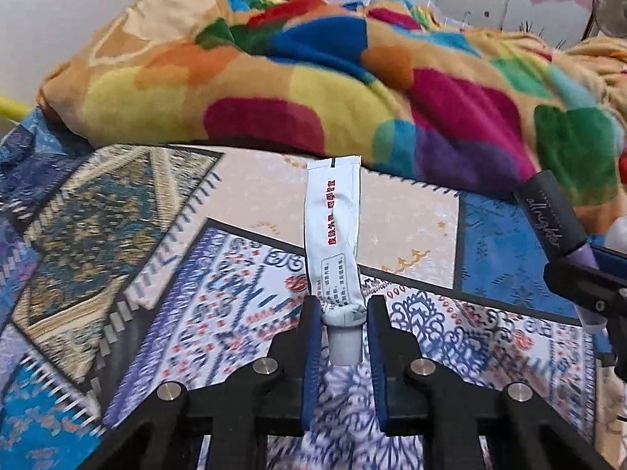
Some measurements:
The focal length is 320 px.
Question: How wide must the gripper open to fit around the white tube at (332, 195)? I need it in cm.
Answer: 2.2 cm.

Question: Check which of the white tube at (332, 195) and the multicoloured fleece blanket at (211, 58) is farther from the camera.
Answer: The multicoloured fleece blanket.

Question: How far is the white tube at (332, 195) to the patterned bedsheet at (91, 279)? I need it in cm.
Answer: 20.4 cm.

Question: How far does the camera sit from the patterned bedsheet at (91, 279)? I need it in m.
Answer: 0.186 m.

